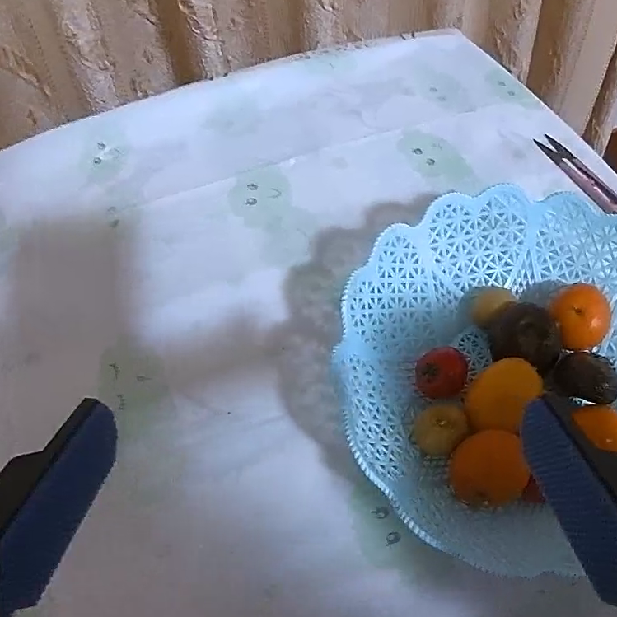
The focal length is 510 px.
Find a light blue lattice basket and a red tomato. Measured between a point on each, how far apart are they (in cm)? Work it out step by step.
Light blue lattice basket: pixel (407, 301), depth: about 27.8 cm
Red tomato: pixel (444, 368), depth: about 24.8 cm
Difference in the image plane: about 3.5 cm
Depth difference = 27.8 - 24.8 = 3.0 cm
Total distance = sqrt(difference in the image plane^2 + depth difference^2) = sqrt(3.5^2 + 3.0^2) = 4.6 cm
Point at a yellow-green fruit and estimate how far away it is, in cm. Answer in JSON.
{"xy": [439, 427], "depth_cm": 22.6}
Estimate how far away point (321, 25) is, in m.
0.610
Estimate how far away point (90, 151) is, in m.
0.399
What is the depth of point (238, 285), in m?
0.319
